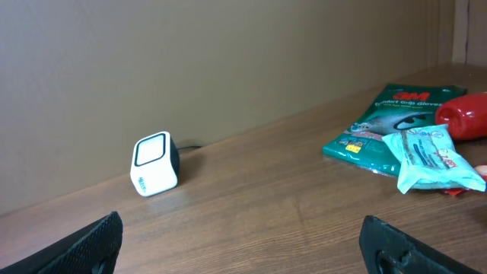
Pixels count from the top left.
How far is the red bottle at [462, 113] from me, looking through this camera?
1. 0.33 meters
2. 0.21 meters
1
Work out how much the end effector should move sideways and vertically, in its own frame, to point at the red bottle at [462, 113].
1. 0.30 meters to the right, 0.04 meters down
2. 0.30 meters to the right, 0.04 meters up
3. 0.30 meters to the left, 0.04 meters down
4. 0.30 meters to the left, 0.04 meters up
1
